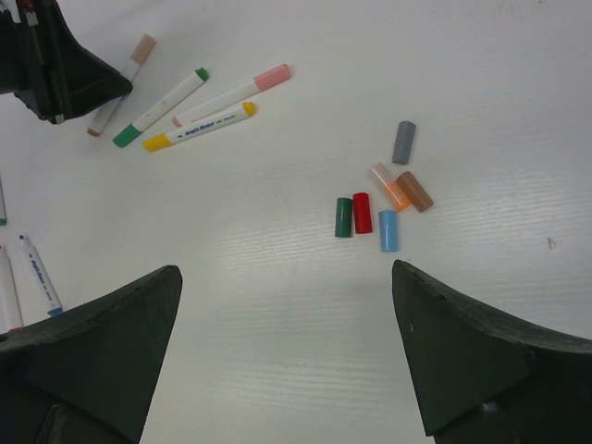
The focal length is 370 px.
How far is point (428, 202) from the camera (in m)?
0.259
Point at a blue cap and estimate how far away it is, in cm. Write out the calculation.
Location: (387, 216)
Edges: (387, 210), (389, 251)
Size in the image = √((389 − 387)² + (251 − 210)²) = 41 px
Real size ≈ 3.0 cm
Depth = focal length × real size ÷ size in the image = 370 × 3.0 ÷ 41 = 27.1 cm
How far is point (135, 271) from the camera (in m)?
0.358
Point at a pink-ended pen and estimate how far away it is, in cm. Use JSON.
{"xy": [278, 74], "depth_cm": 31.4}
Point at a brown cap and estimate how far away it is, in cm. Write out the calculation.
Location: (408, 182)
Edges: (401, 174), (427, 208)
Size in the image = √((427 − 401)² + (208 − 174)²) = 43 px
Real size ≈ 3.1 cm
Depth = focal length × real size ÷ size in the image = 370 × 3.1 ÷ 43 = 26.7 cm
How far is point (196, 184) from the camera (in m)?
0.343
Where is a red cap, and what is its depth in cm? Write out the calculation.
Location: (363, 213)
Edges: (360, 192), (364, 233)
Size in the image = √((364 − 360)² + (233 − 192)²) = 41 px
Real size ≈ 3.1 cm
Depth = focal length × real size ÷ size in the image = 370 × 3.1 ÷ 41 = 28.0 cm
